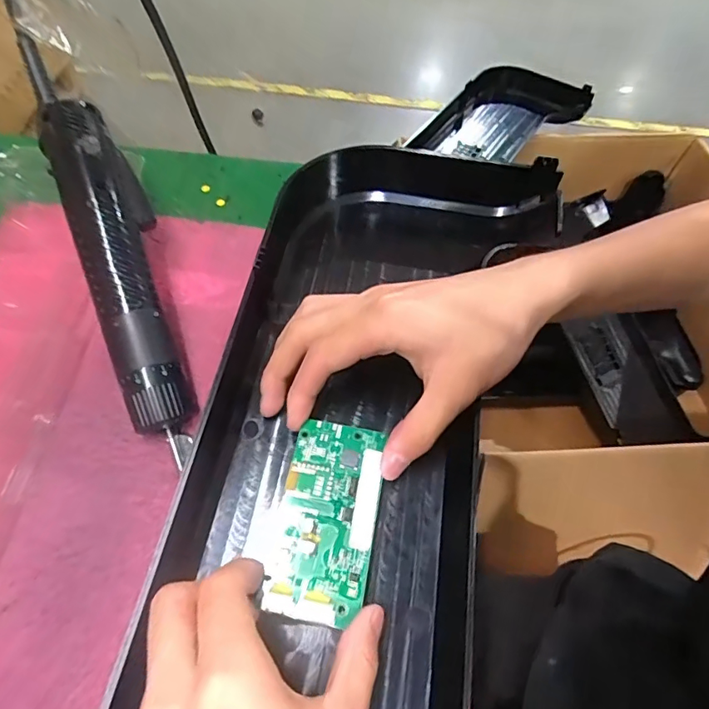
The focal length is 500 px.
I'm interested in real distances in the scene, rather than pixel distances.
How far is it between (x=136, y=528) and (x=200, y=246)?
0.192 metres

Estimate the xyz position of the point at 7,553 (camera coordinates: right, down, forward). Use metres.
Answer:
(-0.171, 0.098, 0.247)

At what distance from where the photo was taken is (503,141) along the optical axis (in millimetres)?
825

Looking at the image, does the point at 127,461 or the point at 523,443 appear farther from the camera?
the point at 523,443

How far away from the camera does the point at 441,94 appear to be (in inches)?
97.48

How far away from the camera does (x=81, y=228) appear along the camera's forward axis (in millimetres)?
277

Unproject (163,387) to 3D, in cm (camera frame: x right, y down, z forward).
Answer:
(-10.1, 1.7, 26.6)

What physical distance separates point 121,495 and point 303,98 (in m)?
1.724

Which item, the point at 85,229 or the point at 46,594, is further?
the point at 85,229

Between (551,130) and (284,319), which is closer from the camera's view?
(284,319)

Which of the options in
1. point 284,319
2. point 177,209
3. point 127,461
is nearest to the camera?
point 127,461

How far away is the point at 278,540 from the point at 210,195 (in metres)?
0.274

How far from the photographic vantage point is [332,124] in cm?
169.2

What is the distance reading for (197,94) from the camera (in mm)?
1657

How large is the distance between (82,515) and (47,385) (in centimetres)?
8.3

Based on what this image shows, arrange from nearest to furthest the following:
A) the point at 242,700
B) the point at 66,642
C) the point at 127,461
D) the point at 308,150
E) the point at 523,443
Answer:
the point at 242,700 < the point at 66,642 < the point at 127,461 < the point at 523,443 < the point at 308,150

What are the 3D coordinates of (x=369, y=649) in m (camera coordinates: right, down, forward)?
(0.006, 0.123, 0.209)

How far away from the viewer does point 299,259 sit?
0.346m

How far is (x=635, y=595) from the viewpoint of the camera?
15.48 inches

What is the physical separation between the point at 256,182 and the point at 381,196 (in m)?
0.102

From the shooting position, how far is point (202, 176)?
402mm

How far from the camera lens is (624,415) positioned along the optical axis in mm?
812

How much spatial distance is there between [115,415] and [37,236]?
164 mm
